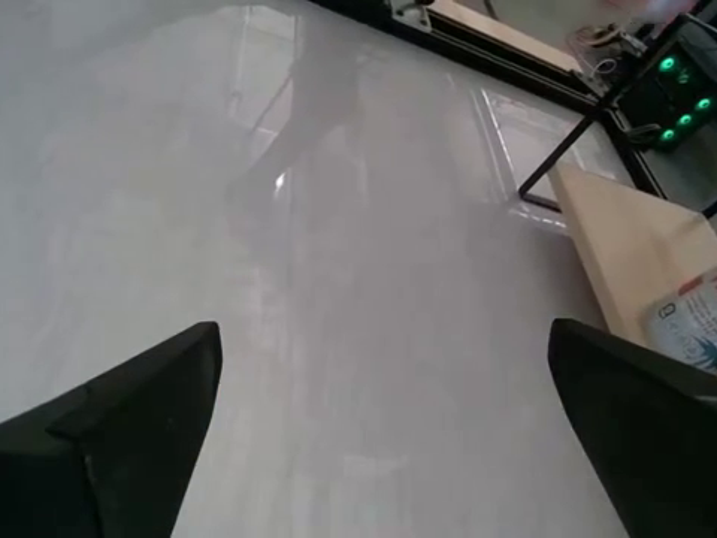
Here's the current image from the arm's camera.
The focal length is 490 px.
Input: Looking at this photo, what's the depth of the spot at (12,374)? Use cm.
Output: about 20.3 cm
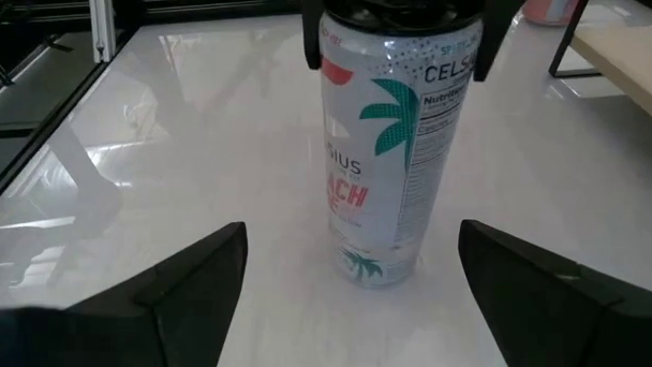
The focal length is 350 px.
Input: Looking at this photo, what's the depth of the spot at (335,309)? Use cm.
Output: about 20.6 cm
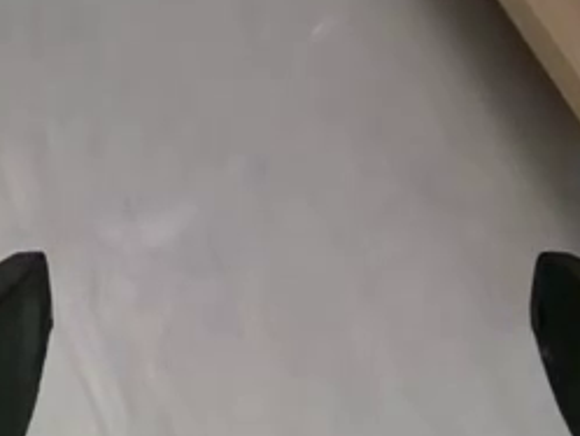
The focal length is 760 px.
Input: Looking at this photo, what's the depth of the spot at (271,43)? Use cm.
Output: about 32.5 cm
